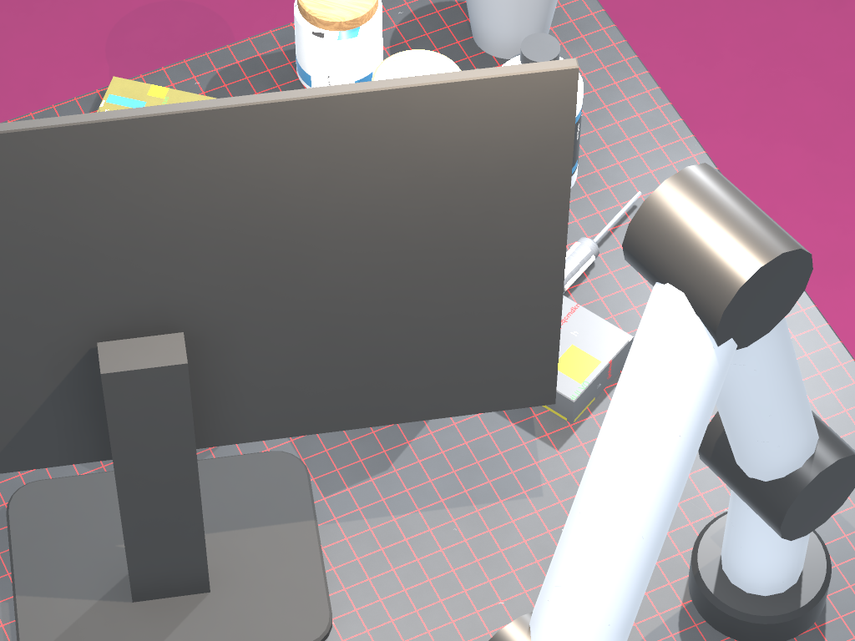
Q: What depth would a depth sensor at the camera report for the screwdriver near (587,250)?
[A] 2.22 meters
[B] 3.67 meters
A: [A] 2.22 meters
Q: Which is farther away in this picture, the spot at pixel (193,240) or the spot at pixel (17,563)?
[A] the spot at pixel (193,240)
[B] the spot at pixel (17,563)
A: [B] the spot at pixel (17,563)
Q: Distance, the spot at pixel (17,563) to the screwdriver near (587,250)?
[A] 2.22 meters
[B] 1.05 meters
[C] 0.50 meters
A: [C] 0.50 meters
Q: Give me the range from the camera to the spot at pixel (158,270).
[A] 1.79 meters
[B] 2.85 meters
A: [A] 1.79 meters
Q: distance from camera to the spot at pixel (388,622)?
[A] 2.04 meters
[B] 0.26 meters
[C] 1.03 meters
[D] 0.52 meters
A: [A] 2.04 meters
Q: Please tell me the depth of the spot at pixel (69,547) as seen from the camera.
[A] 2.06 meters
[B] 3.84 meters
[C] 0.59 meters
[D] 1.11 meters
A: [A] 2.06 meters
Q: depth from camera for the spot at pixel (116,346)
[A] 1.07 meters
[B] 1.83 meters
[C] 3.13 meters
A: [B] 1.83 meters
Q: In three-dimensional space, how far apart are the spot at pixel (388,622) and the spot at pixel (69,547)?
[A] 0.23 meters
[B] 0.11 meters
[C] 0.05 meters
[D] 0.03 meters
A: [A] 0.23 meters
